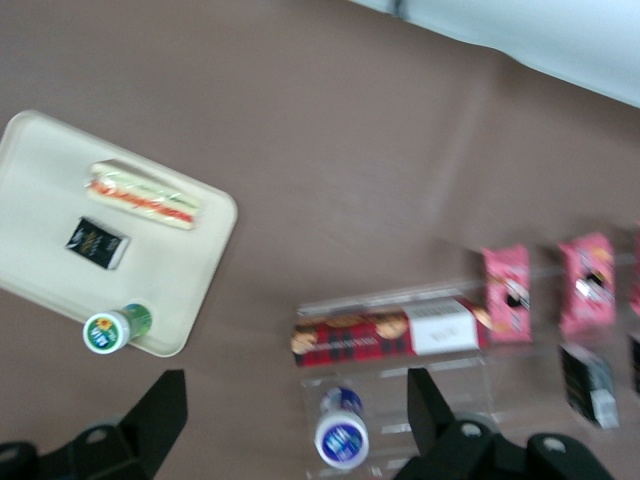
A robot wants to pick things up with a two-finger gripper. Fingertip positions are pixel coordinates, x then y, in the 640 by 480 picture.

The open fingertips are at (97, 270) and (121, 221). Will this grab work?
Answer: Yes

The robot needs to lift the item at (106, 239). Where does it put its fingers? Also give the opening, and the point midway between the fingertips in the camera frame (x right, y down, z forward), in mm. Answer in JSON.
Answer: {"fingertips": [[89, 267], [112, 215]], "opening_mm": 87, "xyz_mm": [-337, 2, 579]}

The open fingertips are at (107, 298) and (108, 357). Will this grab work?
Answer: Yes

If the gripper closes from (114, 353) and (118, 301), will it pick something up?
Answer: Yes

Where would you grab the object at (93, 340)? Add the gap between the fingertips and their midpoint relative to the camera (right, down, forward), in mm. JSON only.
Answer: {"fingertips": [[106, 302], [127, 352]], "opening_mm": 74, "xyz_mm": [-288, 121, 531]}

